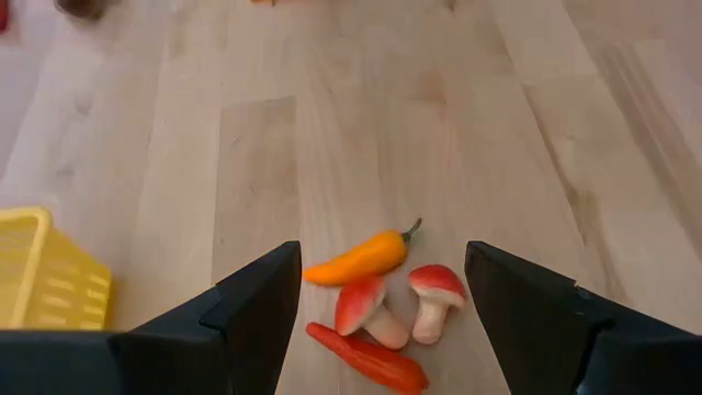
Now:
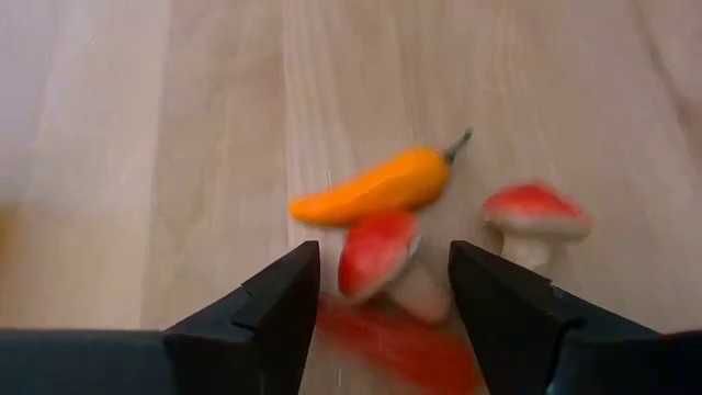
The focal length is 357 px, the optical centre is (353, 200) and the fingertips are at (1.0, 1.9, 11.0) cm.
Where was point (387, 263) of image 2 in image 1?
[362, 310]
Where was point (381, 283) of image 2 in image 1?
[359, 323]
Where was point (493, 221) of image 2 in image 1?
[412, 287]
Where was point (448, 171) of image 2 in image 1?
[406, 246]
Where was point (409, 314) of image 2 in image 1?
[380, 342]
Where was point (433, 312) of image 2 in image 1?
[396, 341]
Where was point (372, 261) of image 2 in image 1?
[354, 309]
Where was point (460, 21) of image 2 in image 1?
[418, 134]
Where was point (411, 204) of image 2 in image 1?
[381, 271]
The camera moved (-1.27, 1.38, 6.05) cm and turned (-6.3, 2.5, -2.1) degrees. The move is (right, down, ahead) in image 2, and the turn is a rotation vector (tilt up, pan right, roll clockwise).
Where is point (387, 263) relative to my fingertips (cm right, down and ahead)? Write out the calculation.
Match in image 1: (362, 310)
Lens distortion: small
With the camera's turn undone = (362, 310) rotated by (6.3, -2.5, 2.1) degrees = (343, 268)
Shift in x = 343 - 387 = -44 px
Pixels from centre = 343 - 353 = -10 px
Depth = (focal length · move right - pixels from centre · move ahead) / shift = (357 · (-1.27) - (-10) · 6.05) / (-44) = (-453.39 - (-60.5)) / (-44) = -392.89 / (-44) = 8.9 cm
Right of the camera = (x - centre x) · depth / focal length = (387 - 353) · 8.9 / 357 = 0.8 cm
Down from the camera = (y - centre y) · depth / focal length = (263 - 200) · 8.9 / 357 = 1.6 cm
From the fingertips = (right, down, depth) - fingertips = (0.8, 1.6, 8.9) - (1.0, 1.9, 11.0) = (-0.2, -0.3, -2.1) cm
Is that point where the fingertips would close? maybe
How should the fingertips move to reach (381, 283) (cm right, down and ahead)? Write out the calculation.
Match in image 1: (359, 323)
Lens distortion: small
With the camera's turn undone = (359, 323) rotated by (6.3, -2.5, 2.1) degrees = (340, 280)
Shift in x = 340 - 381 = -41 px
Pixels from centre = 340 - 353 = -13 px
Depth = (focal length · move right - pixels from centre · move ahead) / shift = (357 · (-1.27) - (-13) · 6.05) / (-41) = (-453.39 - (-78.65)) / (-41) = -374.74 / (-41) = 9.1 cm
Right of the camera = (x - centre x) · depth / focal length = (381 - 353) · 9.1 / 357 = 0.7 cm
Down from the camera = (y - centre y) · depth / focal length = (283 - 200) · 9.1 / 357 = 2.1 cm
From the fingertips = (right, down, depth) - fingertips = (0.7, 2.1, 9.1) - (1.0, 1.9, 11.0) = (-0.3, 0.2, -1.9) cm
Is that point where the fingertips would close? yes
